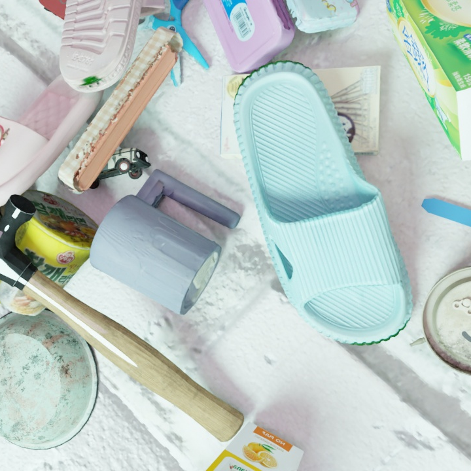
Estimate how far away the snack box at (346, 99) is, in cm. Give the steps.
Opposite edges: (220, 114), (379, 109)
Real size ≈ 15.4 cm
Apparent size = √((379 − 220)² + (114 − 109)²) = 159 px
Focal length ≈ 600 px
Depth = focal length × real size / apparent size = 600 × 15.4 / 159 = 58.1 cm
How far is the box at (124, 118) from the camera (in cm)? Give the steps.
Opposite edges: (174, 32), (68, 188)
Real size ≈ 18.6 cm
Apparent size = √((174 − 68)² + (188 − 32)²) = 189 px
Depth = focal length × real size / apparent size = 600 × 18.6 / 189 = 59.0 cm
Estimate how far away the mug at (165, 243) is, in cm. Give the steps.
Opposite edges: (104, 216), (212, 276)
Real size ≈ 12.3 cm
Apparent size = √((212 − 104)² + (276 − 216)²) = 124 px
Depth = focal length × real size / apparent size = 600 × 12.3 / 124 = 59.5 cm
